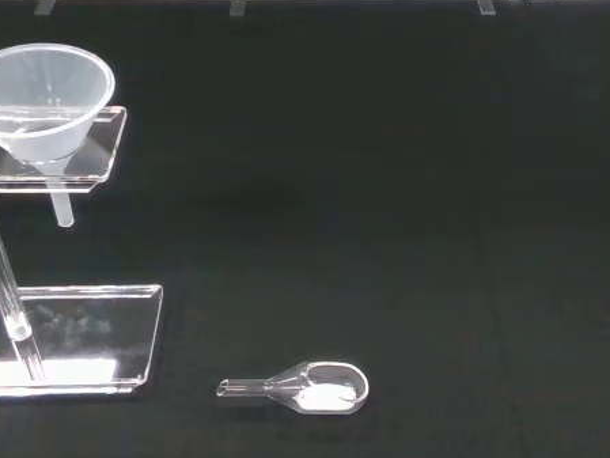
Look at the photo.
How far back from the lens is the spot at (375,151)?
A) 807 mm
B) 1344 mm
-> A
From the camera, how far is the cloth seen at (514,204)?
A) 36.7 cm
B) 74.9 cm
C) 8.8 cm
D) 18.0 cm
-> B
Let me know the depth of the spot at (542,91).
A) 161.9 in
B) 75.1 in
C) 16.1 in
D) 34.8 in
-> D
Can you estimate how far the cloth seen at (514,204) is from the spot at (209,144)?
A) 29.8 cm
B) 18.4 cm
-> A
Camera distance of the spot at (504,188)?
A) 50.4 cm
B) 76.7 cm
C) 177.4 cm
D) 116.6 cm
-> B
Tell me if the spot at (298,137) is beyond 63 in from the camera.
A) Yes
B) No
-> B
